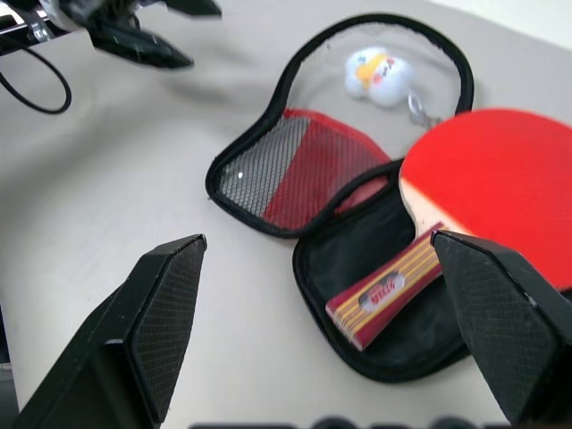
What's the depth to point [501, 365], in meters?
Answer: Roughly 0.073 meters
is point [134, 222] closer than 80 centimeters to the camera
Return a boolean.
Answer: True
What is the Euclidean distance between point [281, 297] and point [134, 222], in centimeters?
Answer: Roughly 14.8 centimeters
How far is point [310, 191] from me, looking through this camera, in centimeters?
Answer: Roughly 28.9 centimeters
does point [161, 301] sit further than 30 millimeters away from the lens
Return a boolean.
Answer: True
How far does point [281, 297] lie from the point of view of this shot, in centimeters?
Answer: Roughly 25.6 centimeters
